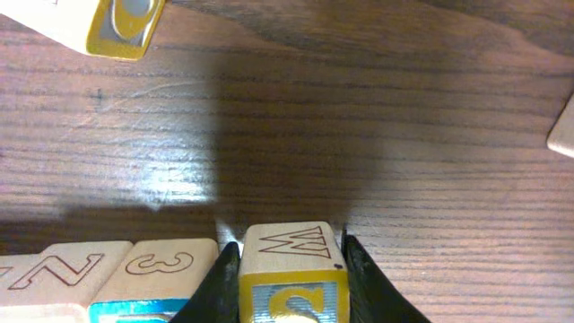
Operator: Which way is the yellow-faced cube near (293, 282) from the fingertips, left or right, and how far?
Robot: Right by 0.3 cm.
